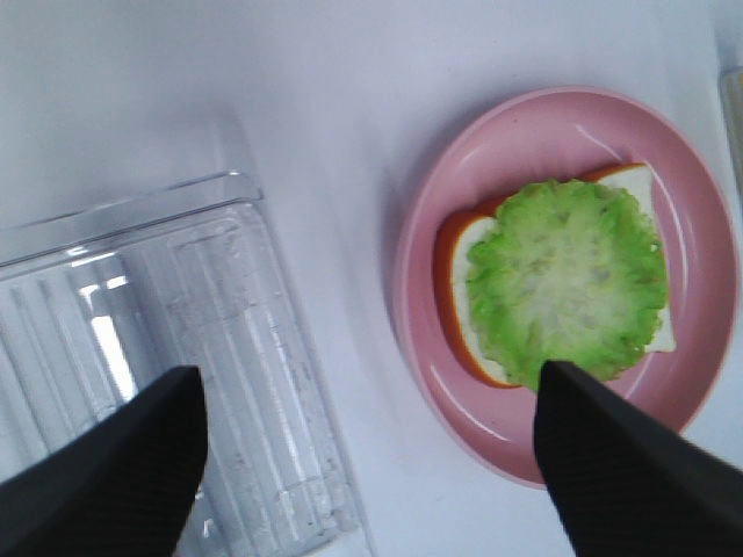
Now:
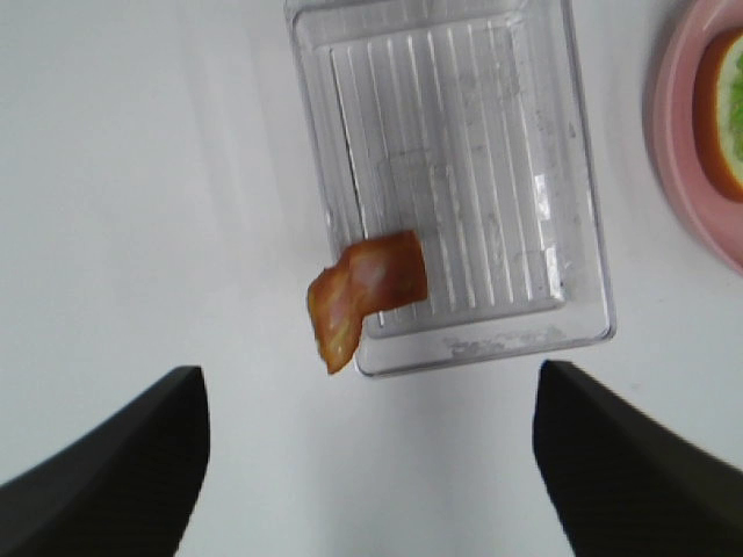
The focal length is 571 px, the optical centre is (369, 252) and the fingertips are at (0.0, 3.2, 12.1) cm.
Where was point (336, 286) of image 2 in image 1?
out of view
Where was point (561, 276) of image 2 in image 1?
[331, 504]
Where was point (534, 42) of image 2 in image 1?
[254, 248]
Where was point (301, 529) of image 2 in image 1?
out of view
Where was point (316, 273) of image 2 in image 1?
out of view
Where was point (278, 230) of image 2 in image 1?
out of view
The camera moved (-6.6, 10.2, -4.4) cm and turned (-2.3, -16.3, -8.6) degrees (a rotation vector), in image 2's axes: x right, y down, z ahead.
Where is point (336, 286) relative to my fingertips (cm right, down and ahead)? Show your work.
Match in image 1: out of view, so can't triangulate
Depth by eye ≈ 26.1 cm
Right of the camera = (x - centre x) × depth / focal length = (336 - 369) × 26.1 / 571 = -1.5 cm
Down from the camera = (y - centre y) × depth / focal length = (286 - 252) × 26.1 / 571 = 1.6 cm
Offset = (right, down, depth) - fingertips = (-1.5, 1.6, 26.1) - (0.0, 3.2, 12.1) = (-1.5, -1.6, 14.0) cm
Between the fingers? no
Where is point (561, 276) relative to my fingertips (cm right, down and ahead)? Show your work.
Match in image 1: (331, 504)
Lens distortion: small
With the camera's turn undone = (331, 504) rotated by (2.3, 16.3, 8.6) degrees = (458, 484)
Shift in y = 484 - 276 = 208 px
Pixels from centre = 484 - 252 = 232 px
Depth = (focal length × move down - pixels from centre × move ahead) / shift = (571 × 10.2 - 232 × (-4.4)) / 208 = (5824.2 - (-1020.8)) / 208 = 6845 / 208 = 32.9 cm
Right of the camera = (x - centre x) × depth / focal length = (561 - 369) × 32.9 / 571 = 11.1 cm
Down from the camera = (y - centre y) × depth / focal length = (276 - 252) × 32.9 / 571 = 1.4 cm
Offset = (right, down, depth) - fingertips = (11.1, 1.4, 32.9) - (0.0, 3.2, 12.1) = (11.1, -1.8, 20.8) cm
Between the fingers? no
